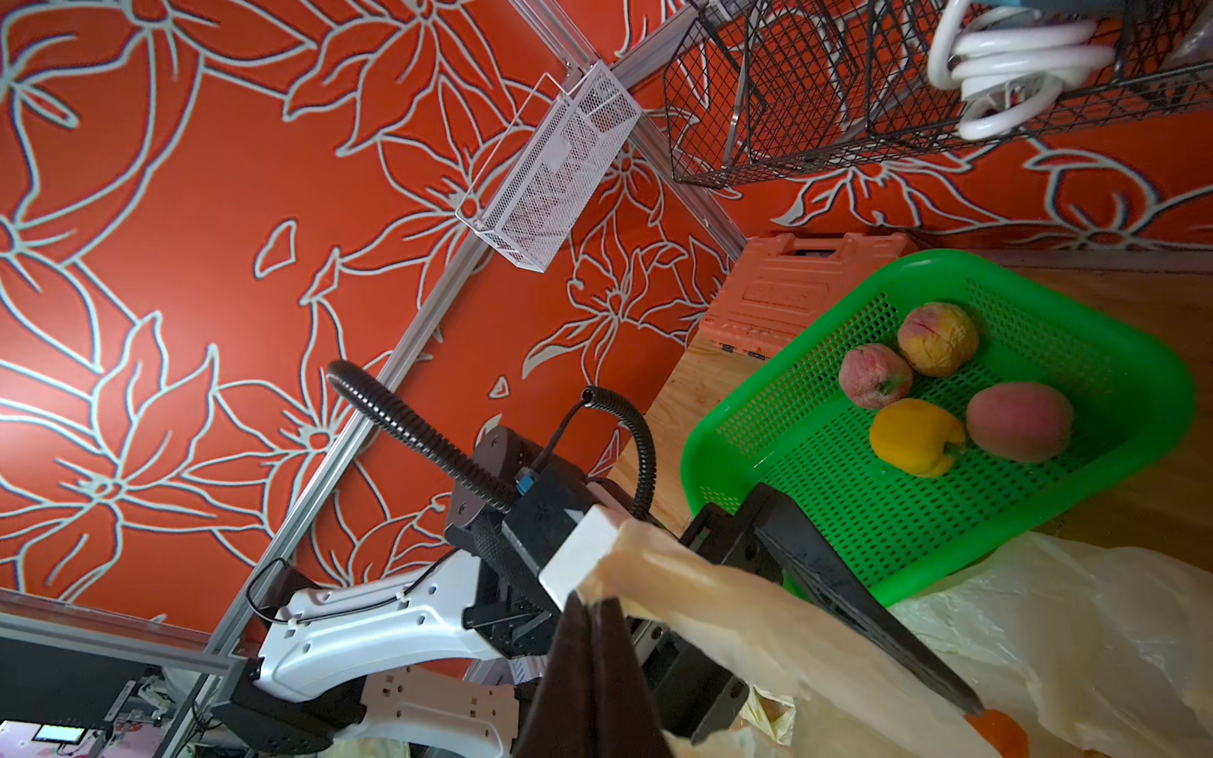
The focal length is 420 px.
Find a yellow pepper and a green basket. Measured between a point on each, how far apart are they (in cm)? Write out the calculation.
Yellow pepper: at (917, 436), depth ≈ 39.7 cm
Green basket: at (853, 498), depth ≈ 47.1 cm
Gap across the image ≈ 7.7 cm
Depth gap = 47.1 - 39.7 = 7.4 cm
Distance = √(gap across the image² + depth gap²) = √(7.7² + 7.4²) = 10.7 cm
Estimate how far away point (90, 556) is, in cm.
57.2
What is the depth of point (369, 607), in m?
0.32
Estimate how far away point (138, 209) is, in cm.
51.4
